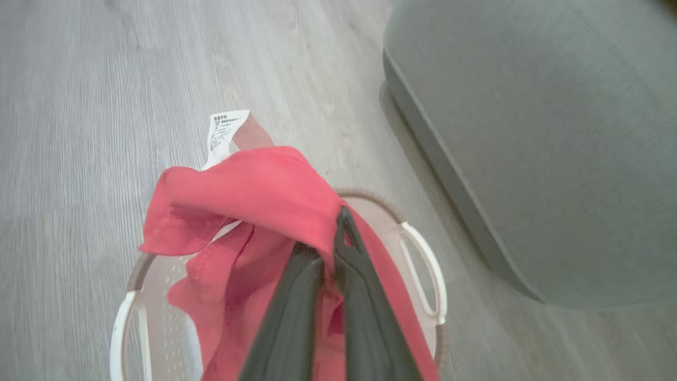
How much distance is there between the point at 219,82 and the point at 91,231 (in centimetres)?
33.9

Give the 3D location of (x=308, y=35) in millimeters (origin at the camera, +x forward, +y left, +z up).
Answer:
(635, 70, 360)

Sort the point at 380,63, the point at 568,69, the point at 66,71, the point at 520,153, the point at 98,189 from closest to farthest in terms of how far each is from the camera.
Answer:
the point at 568,69
the point at 520,153
the point at 98,189
the point at 66,71
the point at 380,63

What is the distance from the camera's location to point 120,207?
1.282 feet

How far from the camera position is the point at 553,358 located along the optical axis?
438 mm

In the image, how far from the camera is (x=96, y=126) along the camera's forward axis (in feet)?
1.420

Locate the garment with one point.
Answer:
(265, 180)

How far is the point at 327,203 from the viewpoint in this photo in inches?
3.93

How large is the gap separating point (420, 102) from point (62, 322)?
2.010ft

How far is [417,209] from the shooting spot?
50.2cm

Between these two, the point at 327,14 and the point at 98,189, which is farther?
the point at 327,14

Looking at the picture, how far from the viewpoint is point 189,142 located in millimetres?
457

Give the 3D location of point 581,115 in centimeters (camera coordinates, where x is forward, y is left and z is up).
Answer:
(25.7, -25.3, 6.8)

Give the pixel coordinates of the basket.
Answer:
[423,265]

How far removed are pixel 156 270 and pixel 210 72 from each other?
42.4 centimetres

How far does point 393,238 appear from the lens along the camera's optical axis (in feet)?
1.068

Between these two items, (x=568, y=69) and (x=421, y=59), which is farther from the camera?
(x=421, y=59)

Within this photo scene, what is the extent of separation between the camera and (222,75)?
531mm

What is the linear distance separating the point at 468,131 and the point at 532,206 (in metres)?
0.129
